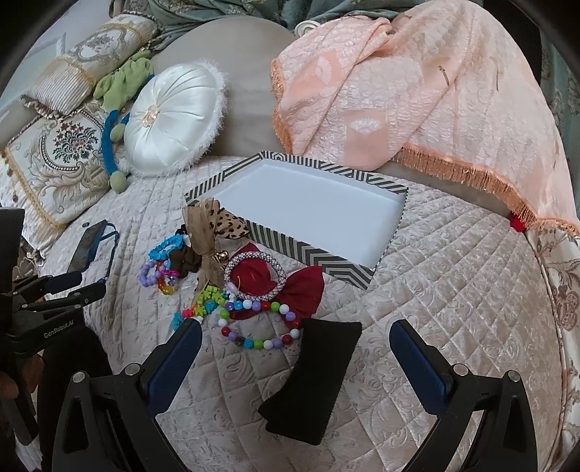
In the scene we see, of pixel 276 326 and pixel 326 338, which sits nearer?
pixel 326 338

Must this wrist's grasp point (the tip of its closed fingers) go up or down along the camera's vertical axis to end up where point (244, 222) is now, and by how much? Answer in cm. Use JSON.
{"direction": "up", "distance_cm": 8.3}

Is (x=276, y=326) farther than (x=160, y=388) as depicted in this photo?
Yes

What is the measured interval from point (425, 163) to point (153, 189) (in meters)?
0.652

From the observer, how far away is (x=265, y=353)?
0.198m

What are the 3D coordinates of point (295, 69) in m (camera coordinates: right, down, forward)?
(0.009, -0.470, 0.416)

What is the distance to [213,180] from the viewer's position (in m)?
0.397

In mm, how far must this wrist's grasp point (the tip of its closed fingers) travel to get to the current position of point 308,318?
79

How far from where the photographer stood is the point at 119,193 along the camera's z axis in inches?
19.69

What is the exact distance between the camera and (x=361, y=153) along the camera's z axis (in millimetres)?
446

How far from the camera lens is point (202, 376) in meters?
0.179

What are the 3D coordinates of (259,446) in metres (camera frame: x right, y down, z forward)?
(-0.027, 0.158, 0.137)

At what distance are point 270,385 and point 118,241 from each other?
0.353 meters

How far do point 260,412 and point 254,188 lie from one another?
0.378 metres

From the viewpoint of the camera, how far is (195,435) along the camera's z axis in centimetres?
13.9

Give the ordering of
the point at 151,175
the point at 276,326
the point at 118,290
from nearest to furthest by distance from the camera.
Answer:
the point at 276,326, the point at 118,290, the point at 151,175

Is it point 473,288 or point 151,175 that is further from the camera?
point 151,175

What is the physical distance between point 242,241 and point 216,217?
2.97 inches

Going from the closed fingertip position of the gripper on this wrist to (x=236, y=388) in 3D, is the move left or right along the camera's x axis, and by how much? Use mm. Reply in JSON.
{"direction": "left", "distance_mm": 50}

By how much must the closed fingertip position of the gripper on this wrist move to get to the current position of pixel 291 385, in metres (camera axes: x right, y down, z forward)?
(-0.001, 0.063, 0.026)

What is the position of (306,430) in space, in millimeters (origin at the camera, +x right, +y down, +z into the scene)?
(10, 125, 127)

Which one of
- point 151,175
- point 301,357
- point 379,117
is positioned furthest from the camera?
point 151,175

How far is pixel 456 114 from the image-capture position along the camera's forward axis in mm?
302

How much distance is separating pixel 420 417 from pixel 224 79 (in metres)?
0.778

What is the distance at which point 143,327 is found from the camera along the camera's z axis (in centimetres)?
21.4

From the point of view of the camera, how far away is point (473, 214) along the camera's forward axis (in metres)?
0.360

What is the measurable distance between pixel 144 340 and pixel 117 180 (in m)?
0.545
